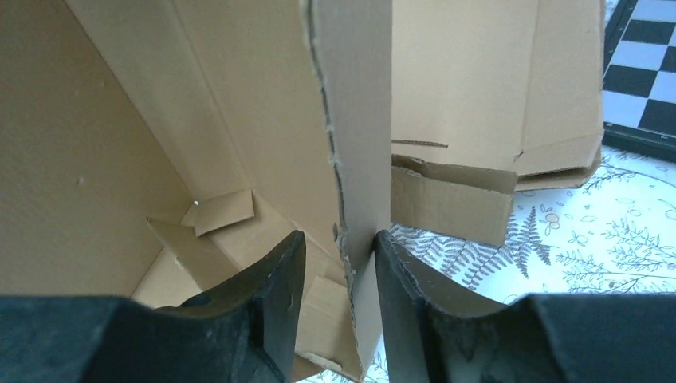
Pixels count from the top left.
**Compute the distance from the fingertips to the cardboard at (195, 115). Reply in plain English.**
My estimate: 6.8 inches.

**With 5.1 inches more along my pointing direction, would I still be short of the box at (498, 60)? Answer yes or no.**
Yes

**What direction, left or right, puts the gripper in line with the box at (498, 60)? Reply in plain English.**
The answer is right.

